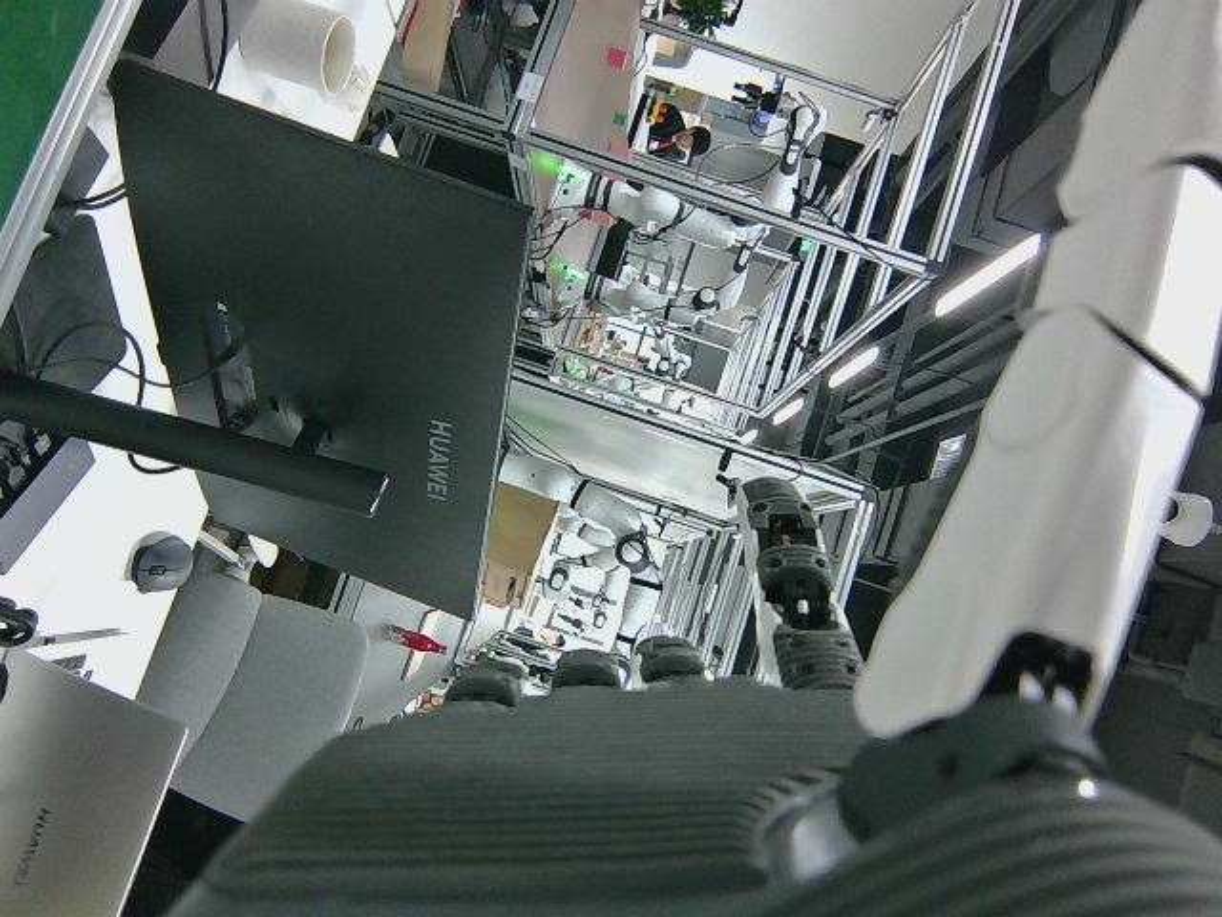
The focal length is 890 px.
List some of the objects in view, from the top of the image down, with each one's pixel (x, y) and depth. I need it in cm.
1. white paper roll: [296, 41], 90.9 cm
2. black computer monitor: [338, 298], 67.8 cm
3. computer mouse: [163, 564], 108.2 cm
4. gray office chair: [258, 682], 182.1 cm
5. silver laptop: [86, 768], 82.1 cm

